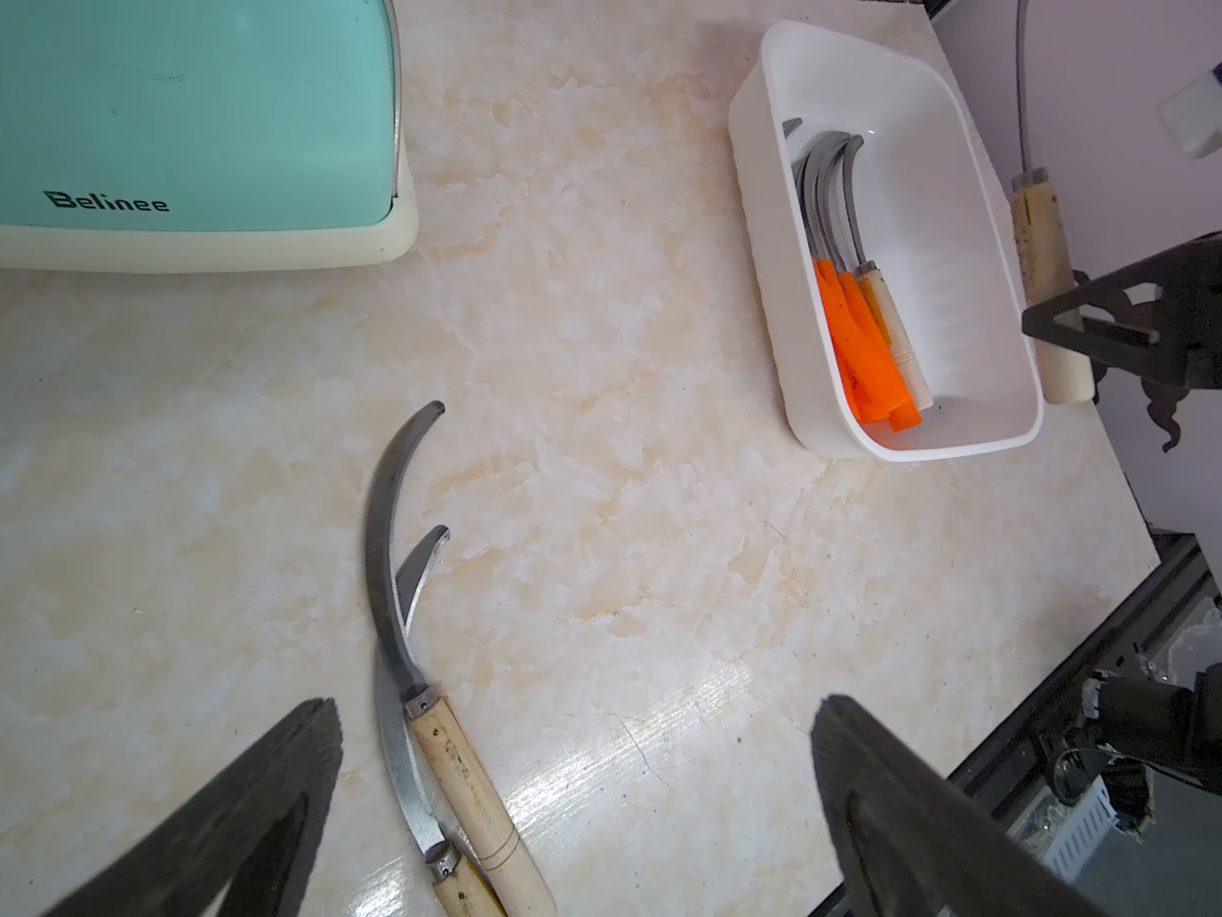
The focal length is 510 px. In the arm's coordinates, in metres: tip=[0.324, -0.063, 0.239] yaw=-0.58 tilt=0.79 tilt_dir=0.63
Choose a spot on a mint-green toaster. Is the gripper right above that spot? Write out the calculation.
Mint-green toaster: at (94, 135)
Where the gripper would land: (441, 627)
Gap right in the picture: about -0.156 m
Gap up in the picture: about 0.183 m
Picture right, in the arm's axes = (cos(yaw), sin(yaw)) = (cos(-0.58), sin(-0.58)) = (0.836, -0.548)
Picture up, in the arm's axes = (-sin(yaw), cos(yaw)) = (0.548, 0.836)
Move = gap right * picture right + gap up * picture up = -0.156 * (0.836, -0.548) + 0.183 * (0.548, 0.836) = (-0.030, 0.238) m
Target = tip + move = (0.324, -0.063) + (-0.030, 0.238) = (0.294, 0.175) m
Length of the move = sqrt((-0.030)^2 + 0.238^2) = 0.240 m
Lined up (within 0.02 m)? 0.240 >= 0.02, so no
